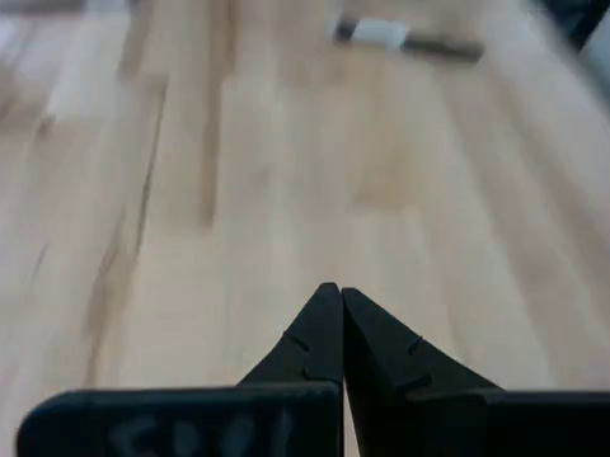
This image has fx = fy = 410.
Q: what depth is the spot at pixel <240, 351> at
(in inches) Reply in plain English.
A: Around 8.4 in.
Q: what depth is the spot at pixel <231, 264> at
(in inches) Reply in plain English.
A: Around 9.5 in.
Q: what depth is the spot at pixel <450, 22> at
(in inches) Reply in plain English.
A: Around 16.0 in.
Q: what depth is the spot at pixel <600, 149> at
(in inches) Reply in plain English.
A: Around 12.2 in.
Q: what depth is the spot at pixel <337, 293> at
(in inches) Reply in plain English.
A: Around 4.0 in.
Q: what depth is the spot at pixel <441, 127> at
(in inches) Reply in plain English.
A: Around 12.5 in.
